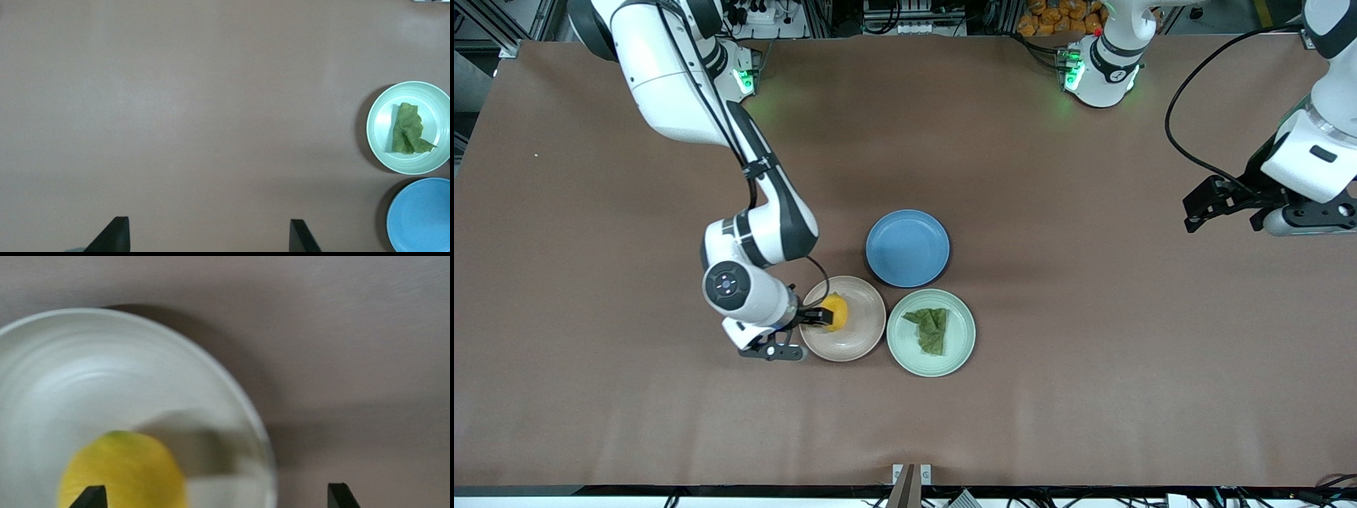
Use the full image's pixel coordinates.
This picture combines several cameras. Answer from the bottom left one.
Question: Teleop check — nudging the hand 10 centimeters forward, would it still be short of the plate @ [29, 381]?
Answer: no

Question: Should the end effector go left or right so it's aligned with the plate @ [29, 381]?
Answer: left

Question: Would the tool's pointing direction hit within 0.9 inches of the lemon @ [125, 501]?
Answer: no

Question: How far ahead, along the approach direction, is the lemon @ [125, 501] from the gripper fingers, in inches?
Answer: roughly 0.5 inches

